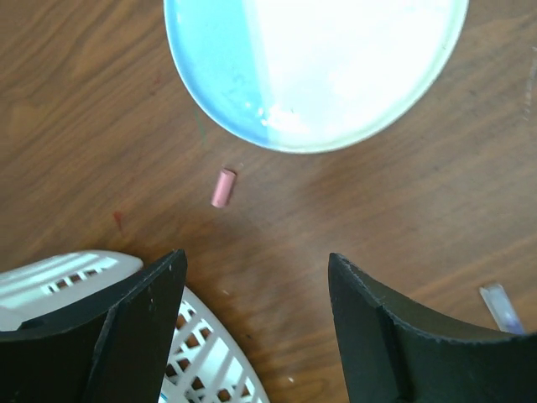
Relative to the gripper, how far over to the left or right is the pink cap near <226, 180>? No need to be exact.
left 0.03 m
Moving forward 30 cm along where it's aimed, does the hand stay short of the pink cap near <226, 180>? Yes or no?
no
